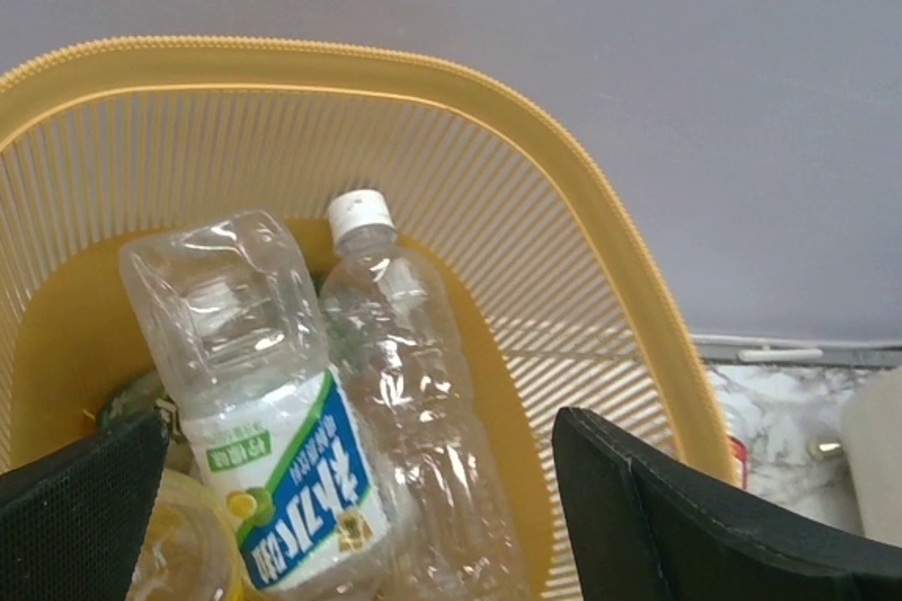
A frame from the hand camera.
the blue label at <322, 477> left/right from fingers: left by 1.7 cm
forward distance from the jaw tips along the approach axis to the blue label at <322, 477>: 4.0 cm
